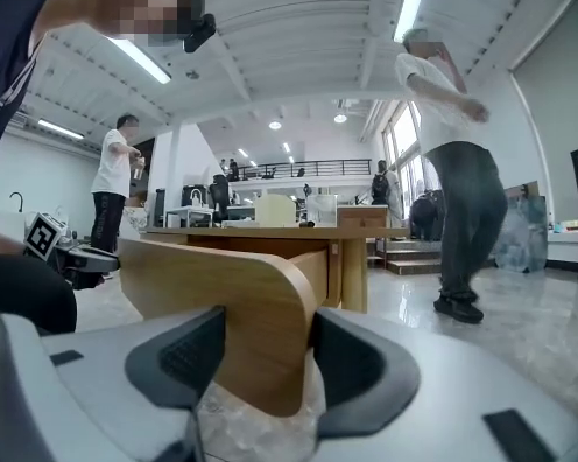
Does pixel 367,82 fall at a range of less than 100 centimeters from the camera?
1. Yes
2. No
2
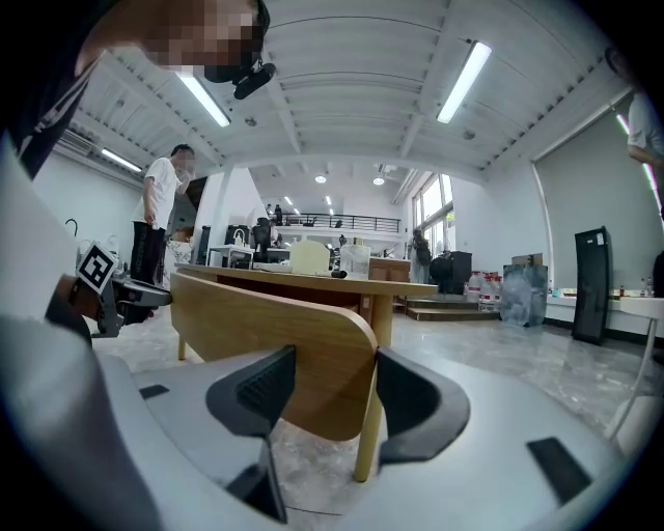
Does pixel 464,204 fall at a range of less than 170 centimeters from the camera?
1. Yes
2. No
2
